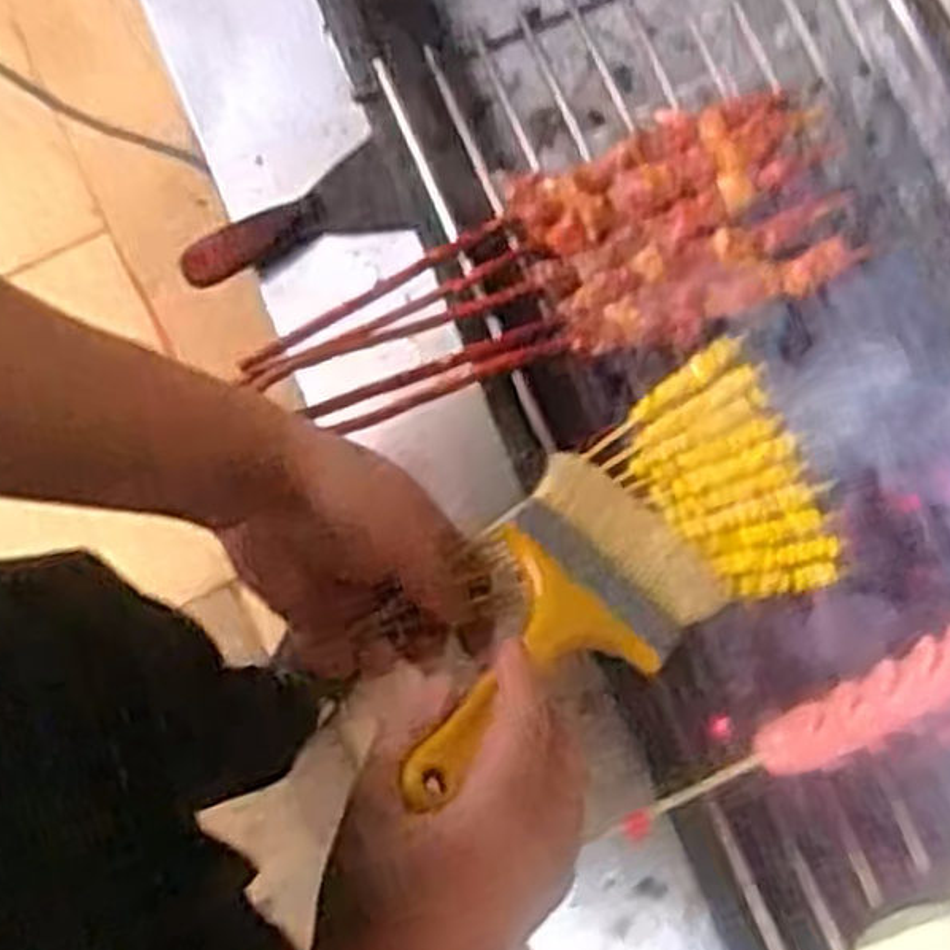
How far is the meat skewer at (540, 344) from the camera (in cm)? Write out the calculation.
Edges: (326, 399), (827, 289)
True span ≈ 25.4 cm
Span in the image = √((827 - 326)² + (399 - 289)²) = 513 px
Focal length ≈ 1210 px
Depth = focal length × true span / span in the image = 1210 × 25.4 / 513 = 59.9 cm
